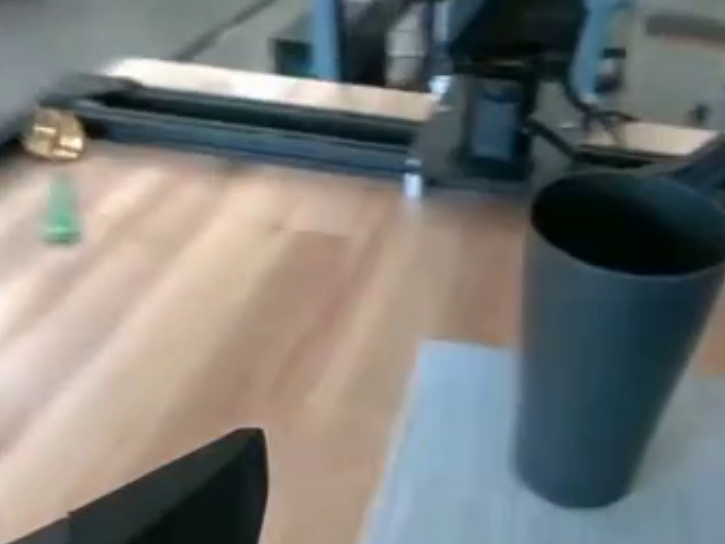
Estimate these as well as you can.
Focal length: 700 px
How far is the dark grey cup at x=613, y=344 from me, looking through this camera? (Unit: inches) 10 inches or so.
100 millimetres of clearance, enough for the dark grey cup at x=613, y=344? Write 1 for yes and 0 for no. 1
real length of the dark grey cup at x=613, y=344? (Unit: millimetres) It's 142 millimetres long.
